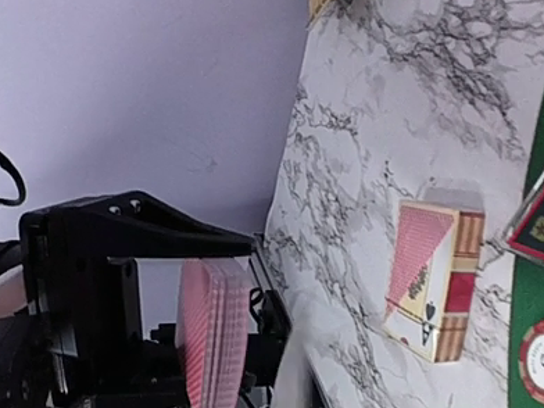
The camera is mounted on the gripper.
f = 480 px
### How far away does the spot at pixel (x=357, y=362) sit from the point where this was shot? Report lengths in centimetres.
38.3

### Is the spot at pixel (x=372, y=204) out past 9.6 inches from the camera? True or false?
true

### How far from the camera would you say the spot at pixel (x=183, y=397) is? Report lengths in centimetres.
20.6

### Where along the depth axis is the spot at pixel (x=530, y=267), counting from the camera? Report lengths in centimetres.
21.7

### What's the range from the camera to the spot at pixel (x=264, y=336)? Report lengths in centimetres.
51.9

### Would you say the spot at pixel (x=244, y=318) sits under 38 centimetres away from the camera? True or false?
true

